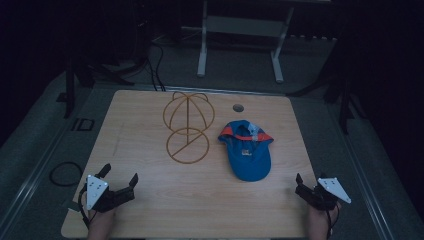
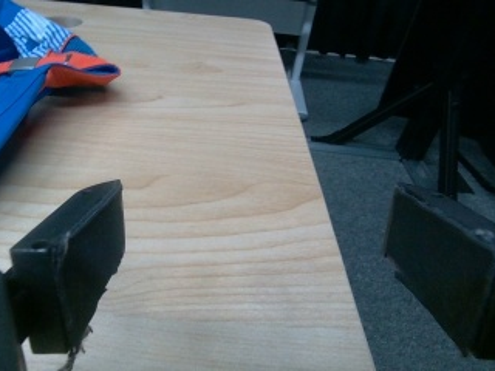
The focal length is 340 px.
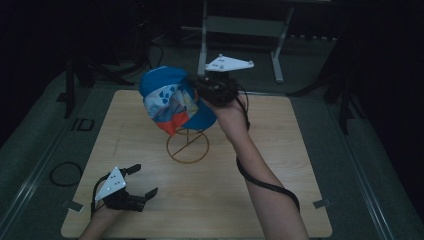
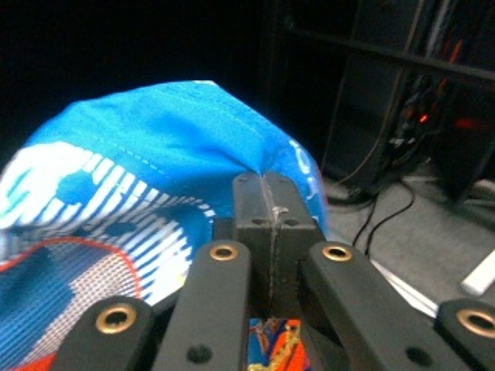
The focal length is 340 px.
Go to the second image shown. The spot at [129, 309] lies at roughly 12.8 cm from the camera.
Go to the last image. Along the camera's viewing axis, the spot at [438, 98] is 170.9 cm out.
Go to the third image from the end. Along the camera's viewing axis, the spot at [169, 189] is 18.4 cm out.
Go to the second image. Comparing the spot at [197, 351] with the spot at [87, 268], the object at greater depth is the spot at [197, 351].
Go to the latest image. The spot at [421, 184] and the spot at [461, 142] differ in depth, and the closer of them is the spot at [461, 142].
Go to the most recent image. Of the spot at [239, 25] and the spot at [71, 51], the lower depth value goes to the spot at [71, 51].
